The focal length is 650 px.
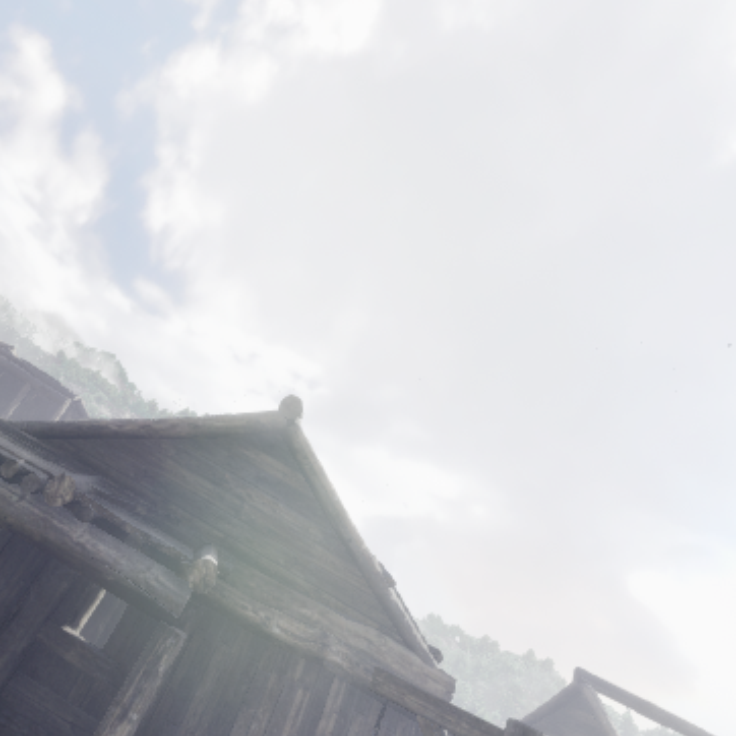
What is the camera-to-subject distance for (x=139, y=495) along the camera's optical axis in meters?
11.4

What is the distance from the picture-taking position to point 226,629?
1104cm

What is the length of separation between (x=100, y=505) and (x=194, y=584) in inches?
67.7

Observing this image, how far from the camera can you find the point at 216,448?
11821mm

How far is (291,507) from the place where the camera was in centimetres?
1188

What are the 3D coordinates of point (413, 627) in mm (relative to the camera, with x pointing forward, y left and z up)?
(11917, -651, -4240)

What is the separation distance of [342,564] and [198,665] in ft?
9.14

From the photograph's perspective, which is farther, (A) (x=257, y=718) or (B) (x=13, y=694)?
(A) (x=257, y=718)

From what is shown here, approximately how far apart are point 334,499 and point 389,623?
2.18m

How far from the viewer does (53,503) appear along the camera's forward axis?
887cm

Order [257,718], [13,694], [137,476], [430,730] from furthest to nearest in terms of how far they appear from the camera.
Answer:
[137,476], [257,718], [13,694], [430,730]

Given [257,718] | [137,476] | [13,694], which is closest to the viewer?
[13,694]

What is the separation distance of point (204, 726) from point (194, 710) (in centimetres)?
27

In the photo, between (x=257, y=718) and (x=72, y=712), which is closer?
(x=72, y=712)

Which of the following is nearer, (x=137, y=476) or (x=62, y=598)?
(x=62, y=598)

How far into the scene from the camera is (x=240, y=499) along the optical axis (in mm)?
11731

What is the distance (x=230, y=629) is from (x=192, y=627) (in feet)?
2.21

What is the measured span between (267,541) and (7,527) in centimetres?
437

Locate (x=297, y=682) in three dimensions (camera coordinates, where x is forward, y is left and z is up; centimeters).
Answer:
(1105, 122, -482)

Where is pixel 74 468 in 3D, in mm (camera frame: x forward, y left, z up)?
(11062, 5110, -1651)

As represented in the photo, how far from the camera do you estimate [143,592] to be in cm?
878

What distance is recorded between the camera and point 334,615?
1156cm

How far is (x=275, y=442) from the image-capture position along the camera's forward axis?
12072mm
